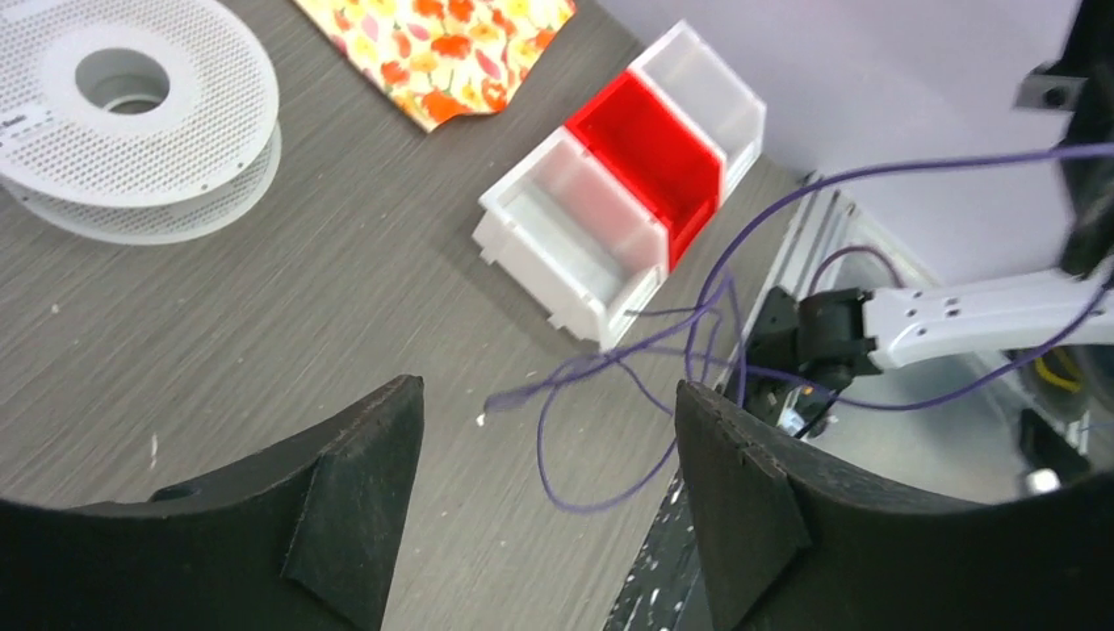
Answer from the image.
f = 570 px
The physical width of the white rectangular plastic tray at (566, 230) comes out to 7.3 in.
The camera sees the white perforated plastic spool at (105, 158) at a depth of 15.0 in.
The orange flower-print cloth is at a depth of 22.2 in.
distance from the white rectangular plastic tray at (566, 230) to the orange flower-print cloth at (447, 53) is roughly 8.4 in
